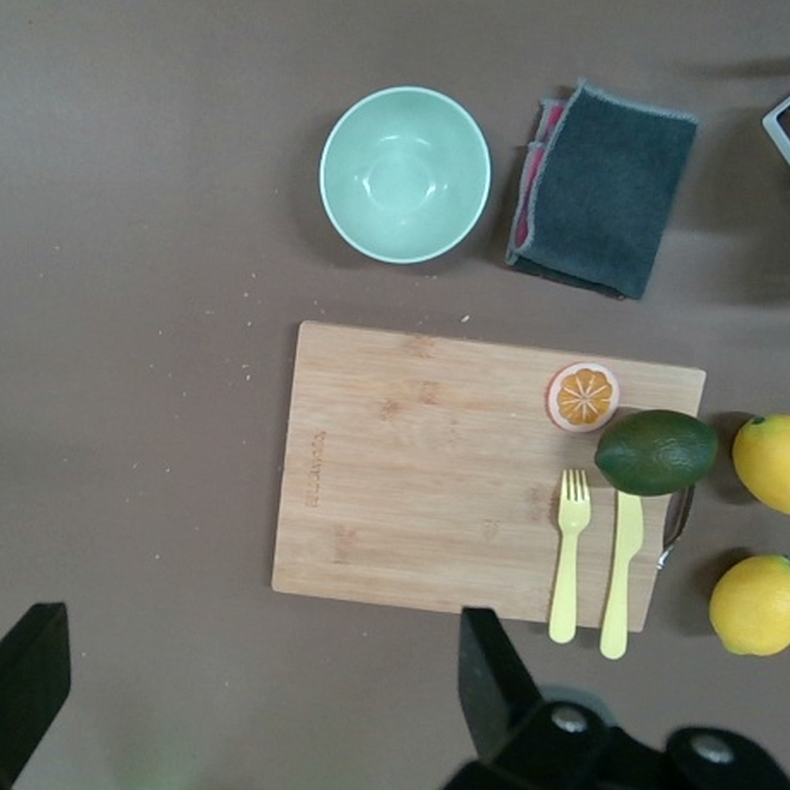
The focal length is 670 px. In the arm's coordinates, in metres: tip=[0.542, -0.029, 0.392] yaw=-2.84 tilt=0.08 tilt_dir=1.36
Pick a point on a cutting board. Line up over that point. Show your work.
Cutting board: pixel (425, 456)
Where the gripper would land: (315, 367)
Error right in the picture ≈ 0.091 m
Error up in the picture ≈ -0.075 m
Picture right, in the arm's axes = (cos(yaw), sin(yaw)) = (cos(-2.84), sin(-2.84)) = (-0.955, -0.297)
Picture up, in the arm's axes = (-sin(yaw), cos(yaw)) = (0.297, -0.955)
Move = error right × picture right + error up × picture up = 0.091 × (-0.955, -0.297) + (-0.075) × (0.297, -0.955) = (-0.109, 0.045) m
Target = tip + move = (0.542, -0.029) + (-0.109, 0.045) = (0.433, 0.016) m
Length of the move = √((-0.109)² + 0.045²) = 0.118 m
Already lined up (within 0.02 m)? 0.118 ≥ 0.02, so no
